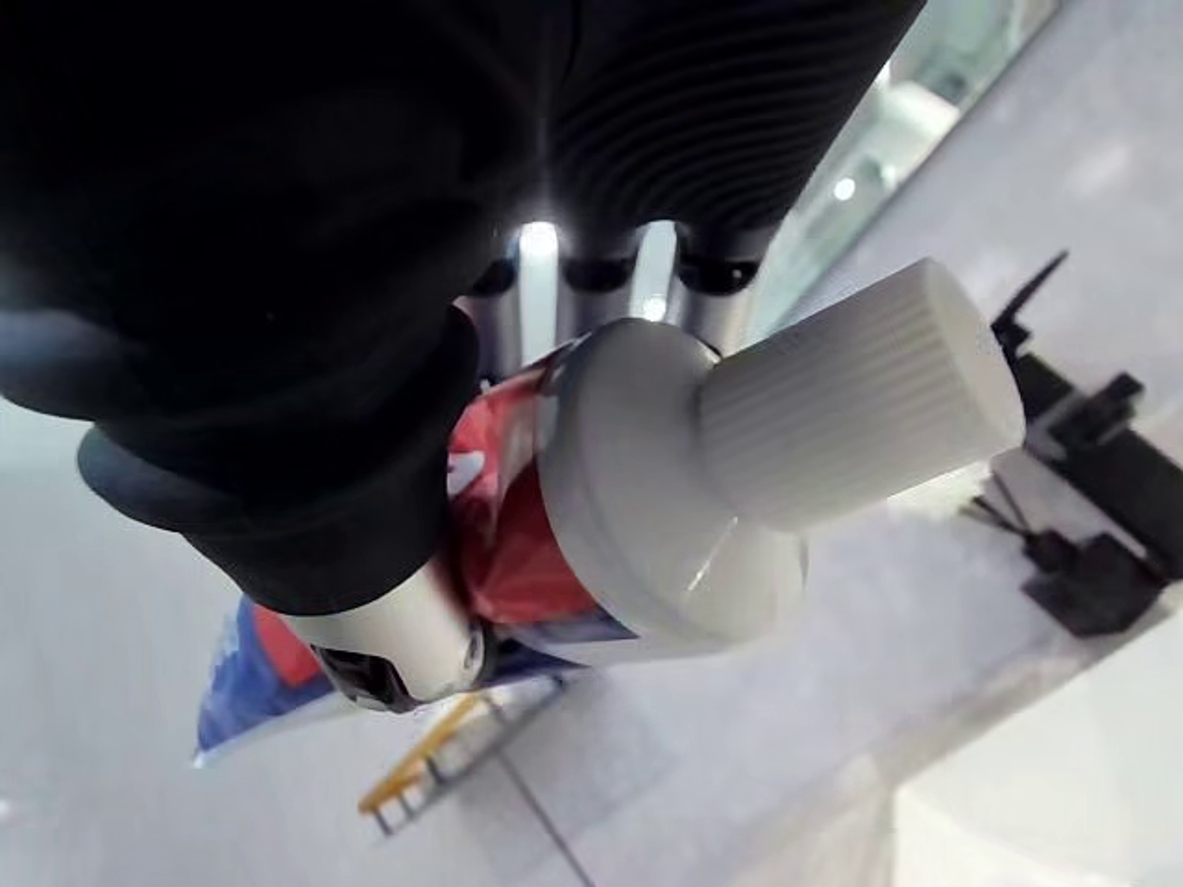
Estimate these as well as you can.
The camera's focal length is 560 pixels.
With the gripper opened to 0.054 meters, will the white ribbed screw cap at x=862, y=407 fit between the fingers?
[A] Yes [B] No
A

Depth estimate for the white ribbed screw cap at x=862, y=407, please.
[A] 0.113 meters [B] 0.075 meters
B

